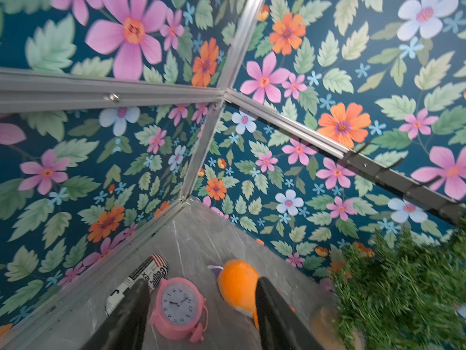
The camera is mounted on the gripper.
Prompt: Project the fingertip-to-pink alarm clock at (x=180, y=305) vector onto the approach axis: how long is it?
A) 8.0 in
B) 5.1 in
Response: A

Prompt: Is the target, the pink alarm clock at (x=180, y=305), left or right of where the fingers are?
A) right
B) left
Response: B

